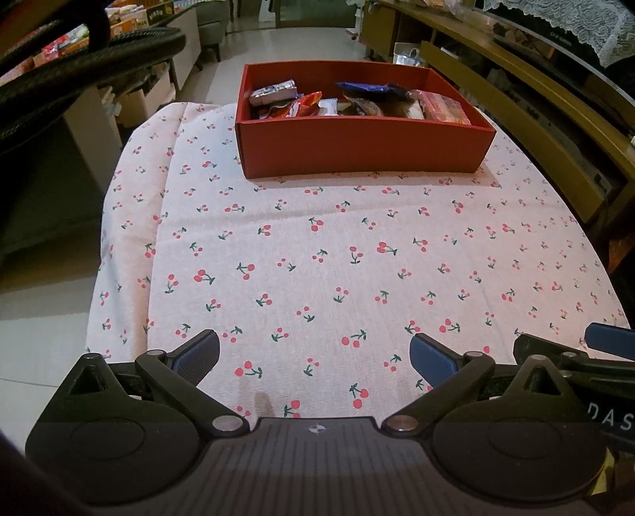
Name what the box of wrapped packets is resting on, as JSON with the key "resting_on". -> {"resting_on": "cherry-print tablecloth"}
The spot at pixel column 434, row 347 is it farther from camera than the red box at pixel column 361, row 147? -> no
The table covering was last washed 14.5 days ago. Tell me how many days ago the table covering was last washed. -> 14.5 days ago
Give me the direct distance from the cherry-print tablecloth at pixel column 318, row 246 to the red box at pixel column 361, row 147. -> about 4.6 inches
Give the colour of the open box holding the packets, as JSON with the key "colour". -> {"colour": "red"}
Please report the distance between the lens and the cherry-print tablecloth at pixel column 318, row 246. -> about 10.1 inches
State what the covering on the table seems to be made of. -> It seems to be made of woven fabric.
